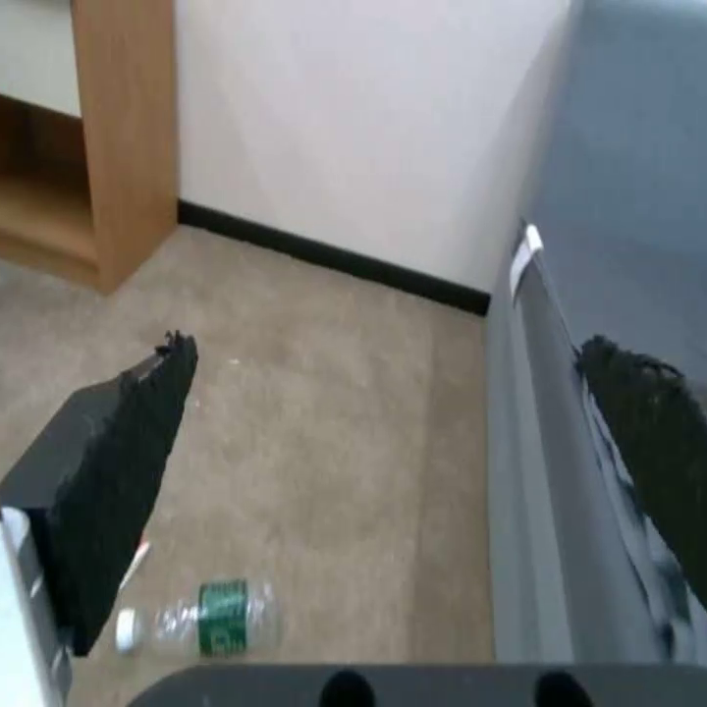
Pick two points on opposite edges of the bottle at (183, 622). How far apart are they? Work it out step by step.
Physical span ≈ 19.3 cm
Opposite edges: (116, 630), (279, 612)
Apparent span = √((279 − 116)² + (630 − 612)²) = 164 px
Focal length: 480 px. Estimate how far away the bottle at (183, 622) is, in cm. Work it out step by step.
Depth = focal length × physical span / apparent span = 480 × 19.3 / 164 = 56.5 cm
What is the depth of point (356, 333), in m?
1.070
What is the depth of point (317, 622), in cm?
63.2
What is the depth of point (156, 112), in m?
1.058
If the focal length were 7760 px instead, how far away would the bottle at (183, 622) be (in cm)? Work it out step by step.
Depth = focal length × physical span / apparent span = 7760 × 19.3 / 164 = 913.2 cm
